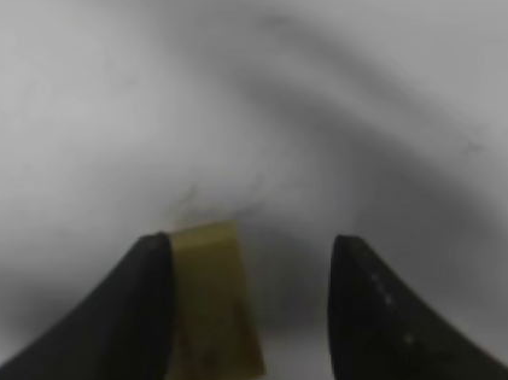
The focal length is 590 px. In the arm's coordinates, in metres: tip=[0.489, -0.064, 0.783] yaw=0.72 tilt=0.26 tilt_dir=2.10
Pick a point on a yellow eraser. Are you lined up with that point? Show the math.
Yellow eraser: pixel (211, 304)
Where the gripper would land: (246, 268)
Error right in the image ≈ -0.007 m
Error up in the image ≈ -0.007 m
Image right, in the arm's axes = (cos(yaw), sin(yaw)) = (cos(0.72), sin(0.72)) = (0.752, 0.659)
Image up, in the arm's axes = (-sin(yaw), cos(yaw)) = (-0.659, 0.752)
Move = error right × image right + error up × image up = -0.007 × (0.752, 0.659) + (-0.007) × (-0.659, 0.752) = (-0.001, -0.010) m
New position = tip + move = (0.489, -0.064) + (-0.001, -0.010) = (0.488, -0.074) m
Length of the move = √((-0.001)² + (-0.010)²) = 0.010 m
Lined up (within 0.02 m)? 0.010 < 0.02, so yes
